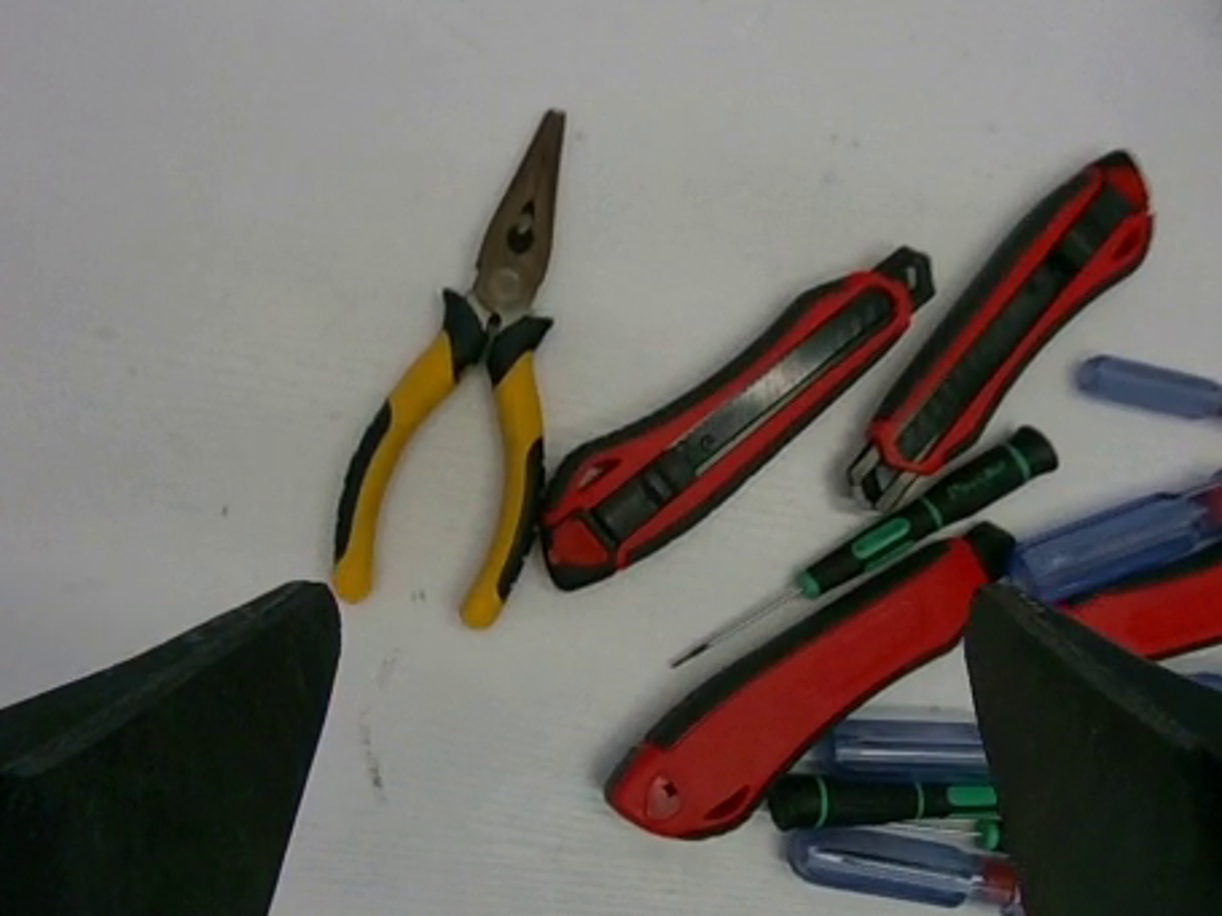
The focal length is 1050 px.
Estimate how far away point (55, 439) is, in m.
0.296
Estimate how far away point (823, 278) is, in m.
0.351
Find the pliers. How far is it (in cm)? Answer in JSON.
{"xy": [487, 326], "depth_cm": 31.7}
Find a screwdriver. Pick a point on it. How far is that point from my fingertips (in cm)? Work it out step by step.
Where the fingertips would meet: pixel (647, 605), depth ≈ 14.9 cm
Screwdriver: pixel (1024, 455), depth ≈ 35.0 cm
Forward = object depth − fingertip depth = 35.0 − 14.9 = 20.1 cm
Right of the fingertips ≈ 11.8 cm
Down from the fingertips ≈ -2.8 cm
Distance = √(forward² + right² + down²) = √(20.1² + 11.8² + (-2.8)²) = 23.5 cm
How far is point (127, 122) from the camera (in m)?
0.304
